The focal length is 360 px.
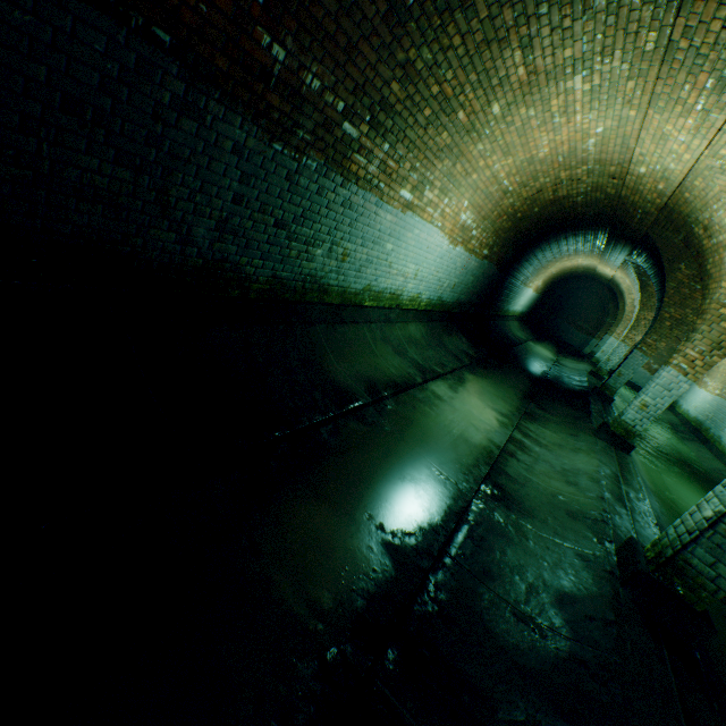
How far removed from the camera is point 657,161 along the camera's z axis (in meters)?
5.57

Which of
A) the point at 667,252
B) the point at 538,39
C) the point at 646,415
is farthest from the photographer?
the point at 667,252

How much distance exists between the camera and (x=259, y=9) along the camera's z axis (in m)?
2.41

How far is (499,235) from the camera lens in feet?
30.3

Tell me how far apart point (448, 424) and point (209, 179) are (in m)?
4.41

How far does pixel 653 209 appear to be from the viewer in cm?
738

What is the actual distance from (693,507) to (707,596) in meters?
0.70

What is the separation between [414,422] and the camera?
5090mm

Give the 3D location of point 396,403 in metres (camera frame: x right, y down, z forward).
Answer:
(0.49, 0.59, 5.33)

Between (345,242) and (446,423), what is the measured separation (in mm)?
3045

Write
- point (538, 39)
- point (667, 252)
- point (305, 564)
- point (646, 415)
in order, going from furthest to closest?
1. point (667, 252)
2. point (646, 415)
3. point (538, 39)
4. point (305, 564)

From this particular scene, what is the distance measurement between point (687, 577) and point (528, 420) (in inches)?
169

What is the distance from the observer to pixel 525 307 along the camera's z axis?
22141mm

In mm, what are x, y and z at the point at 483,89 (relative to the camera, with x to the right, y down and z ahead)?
(1418, -3216, 4262)

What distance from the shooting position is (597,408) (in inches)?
395

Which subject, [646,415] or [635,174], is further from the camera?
[646,415]

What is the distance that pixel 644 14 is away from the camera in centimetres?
336

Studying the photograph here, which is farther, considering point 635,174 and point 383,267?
point 635,174

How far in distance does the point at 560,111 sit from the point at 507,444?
4.85m

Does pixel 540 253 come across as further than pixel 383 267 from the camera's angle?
Yes

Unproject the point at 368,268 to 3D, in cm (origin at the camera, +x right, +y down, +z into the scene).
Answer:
(8, -145, 557)

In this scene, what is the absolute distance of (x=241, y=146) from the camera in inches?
116

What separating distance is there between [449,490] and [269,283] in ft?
10.3
